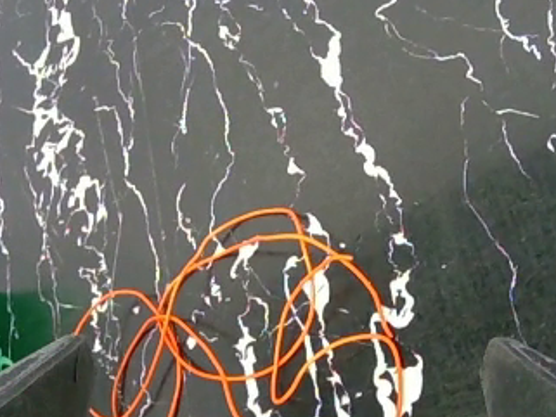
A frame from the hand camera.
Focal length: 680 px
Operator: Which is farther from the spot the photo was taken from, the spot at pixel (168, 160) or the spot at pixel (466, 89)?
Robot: the spot at pixel (168, 160)
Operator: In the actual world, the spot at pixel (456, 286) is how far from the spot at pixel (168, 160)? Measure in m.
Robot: 0.192 meters
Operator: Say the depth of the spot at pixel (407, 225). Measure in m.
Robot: 0.284 meters
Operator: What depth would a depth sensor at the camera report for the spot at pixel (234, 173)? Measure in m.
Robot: 0.355 meters
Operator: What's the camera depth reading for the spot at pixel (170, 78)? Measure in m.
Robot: 0.409 meters
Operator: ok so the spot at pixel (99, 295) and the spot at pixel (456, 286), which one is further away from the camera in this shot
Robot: the spot at pixel (99, 295)
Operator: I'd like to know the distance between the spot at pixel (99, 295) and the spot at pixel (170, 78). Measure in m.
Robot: 0.134 meters
